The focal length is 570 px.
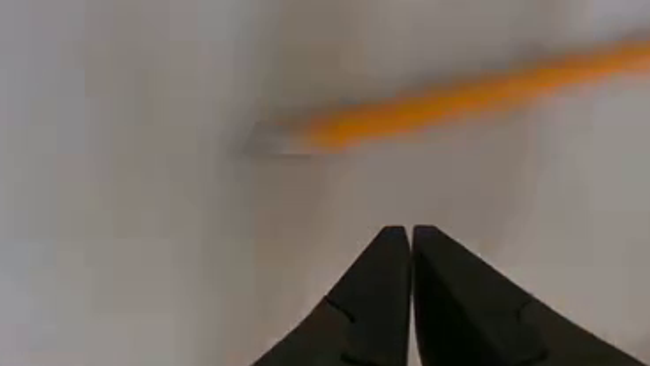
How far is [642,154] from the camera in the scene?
0.13 metres

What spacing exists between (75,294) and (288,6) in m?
0.09

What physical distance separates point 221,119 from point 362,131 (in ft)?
0.11

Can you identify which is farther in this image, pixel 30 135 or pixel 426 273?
pixel 30 135

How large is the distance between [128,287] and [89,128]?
3.8 centimetres

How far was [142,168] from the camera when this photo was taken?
5.34 inches

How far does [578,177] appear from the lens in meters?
0.13

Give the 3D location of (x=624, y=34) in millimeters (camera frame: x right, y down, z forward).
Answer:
(68, -34, 125)

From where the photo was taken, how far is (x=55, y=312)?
14.3 cm

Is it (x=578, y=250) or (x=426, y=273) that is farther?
(x=578, y=250)

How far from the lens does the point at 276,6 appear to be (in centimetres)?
12.8

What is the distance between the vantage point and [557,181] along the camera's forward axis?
132 millimetres

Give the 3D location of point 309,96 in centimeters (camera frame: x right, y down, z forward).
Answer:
(-0.3, -2.0, 13.1)

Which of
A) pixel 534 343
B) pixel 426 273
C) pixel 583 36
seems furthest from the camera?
pixel 583 36

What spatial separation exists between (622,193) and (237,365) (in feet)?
0.33

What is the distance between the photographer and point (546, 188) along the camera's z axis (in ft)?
0.43

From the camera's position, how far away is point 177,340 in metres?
0.14

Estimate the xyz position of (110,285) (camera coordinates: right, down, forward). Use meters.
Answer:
(-0.051, 0.024, 0.141)

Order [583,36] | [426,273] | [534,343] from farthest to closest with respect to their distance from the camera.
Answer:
[583,36] → [426,273] → [534,343]

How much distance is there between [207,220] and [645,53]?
0.11 m

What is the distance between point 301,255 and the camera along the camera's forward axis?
0.453 feet

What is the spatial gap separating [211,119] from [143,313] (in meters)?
0.05
